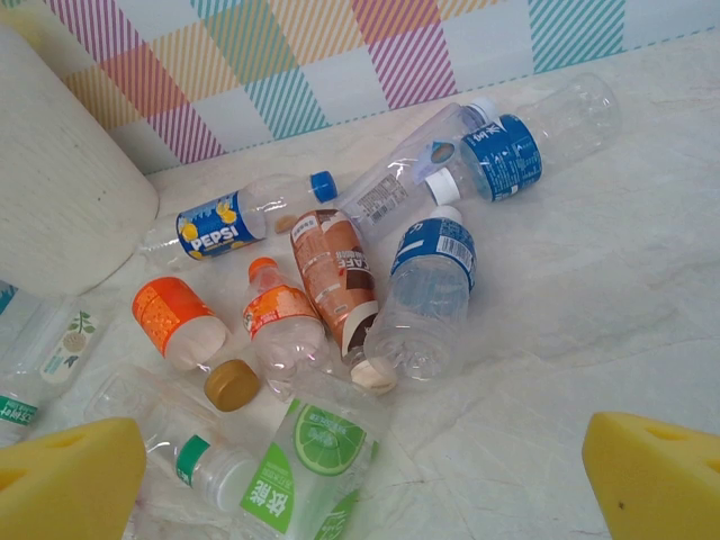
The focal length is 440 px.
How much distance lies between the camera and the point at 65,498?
0.232 feet

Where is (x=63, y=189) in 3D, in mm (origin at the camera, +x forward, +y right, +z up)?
(494, -329, 93)

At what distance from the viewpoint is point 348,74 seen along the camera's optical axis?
1.768 ft

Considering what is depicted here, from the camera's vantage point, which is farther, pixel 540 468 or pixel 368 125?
pixel 368 125

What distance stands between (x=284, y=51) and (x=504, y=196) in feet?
1.077

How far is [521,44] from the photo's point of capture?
479mm

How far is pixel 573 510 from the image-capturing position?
0.248 metres

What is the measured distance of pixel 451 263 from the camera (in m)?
0.307

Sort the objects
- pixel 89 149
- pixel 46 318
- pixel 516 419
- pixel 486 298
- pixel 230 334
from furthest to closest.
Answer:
pixel 89 149, pixel 46 318, pixel 230 334, pixel 486 298, pixel 516 419

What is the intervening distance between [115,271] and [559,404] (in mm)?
539

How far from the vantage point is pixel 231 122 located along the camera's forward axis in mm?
622

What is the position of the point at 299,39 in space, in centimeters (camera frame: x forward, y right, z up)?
(51.3, -6.4, 27.1)

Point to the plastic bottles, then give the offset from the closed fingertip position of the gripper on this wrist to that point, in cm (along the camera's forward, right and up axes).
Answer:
(326, 276), offset (25.9, -2.4, 3.1)

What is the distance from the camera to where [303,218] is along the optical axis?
0.390 metres

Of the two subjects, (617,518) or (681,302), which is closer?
(617,518)

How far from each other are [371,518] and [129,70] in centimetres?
60.4

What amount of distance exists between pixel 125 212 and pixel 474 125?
17.28 inches

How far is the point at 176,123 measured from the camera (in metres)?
0.639
